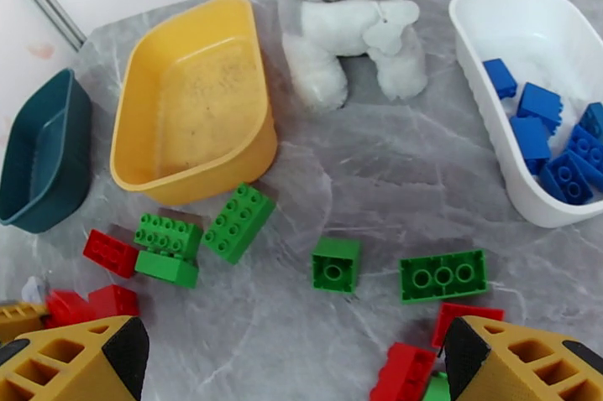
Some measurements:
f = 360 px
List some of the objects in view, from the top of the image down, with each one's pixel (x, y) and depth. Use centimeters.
1. blue toy brick: [505, 85], 27.9 cm
2. blue toy brick: [535, 101], 24.5 cm
3. blue toy brick: [532, 136], 23.4 cm
4. blue toy brick: [561, 178], 22.0 cm
5. green toy brick: [243, 216], 28.9 cm
6. green toy brick: [159, 234], 30.4 cm
7. red toy brick: [117, 257], 30.4 cm
8. green toy brick: [335, 262], 24.7 cm
9. green toy brick: [173, 269], 26.9 cm
10. green toy brick: [450, 275], 21.8 cm
11. red toy brick: [111, 300], 27.0 cm

